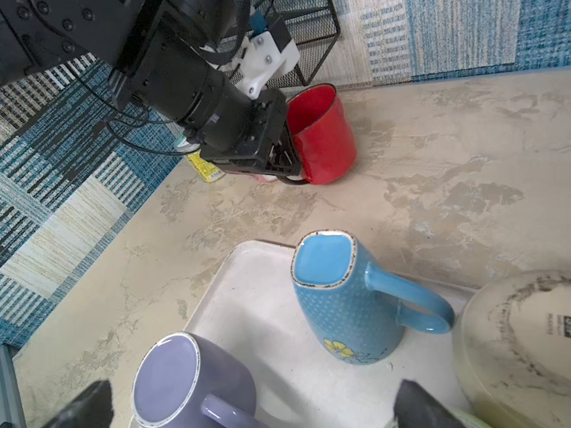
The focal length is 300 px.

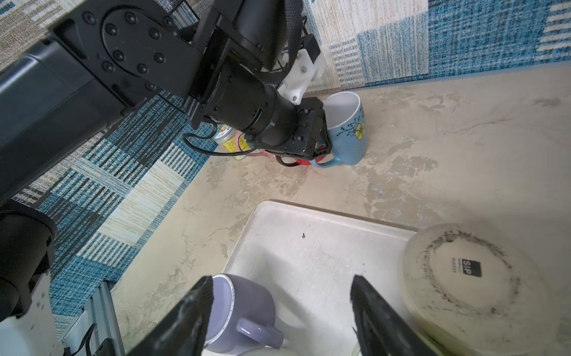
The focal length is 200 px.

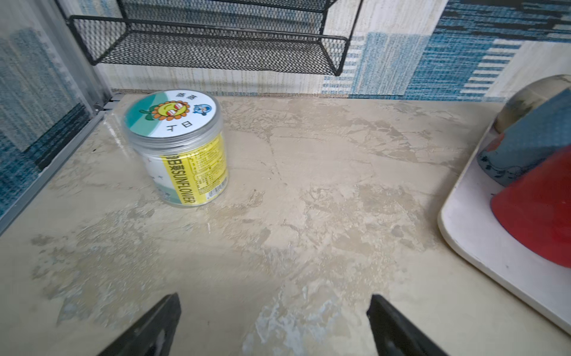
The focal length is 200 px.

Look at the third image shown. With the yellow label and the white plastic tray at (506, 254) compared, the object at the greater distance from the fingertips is the white plastic tray.
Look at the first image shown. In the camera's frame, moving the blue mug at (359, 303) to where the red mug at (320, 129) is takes 0.1 centimeters to the left, 15.5 centimeters up and 12.3 centimeters forward.
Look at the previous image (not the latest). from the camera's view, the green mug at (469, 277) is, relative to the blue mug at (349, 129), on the right.
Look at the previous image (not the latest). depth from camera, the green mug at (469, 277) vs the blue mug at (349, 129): closer
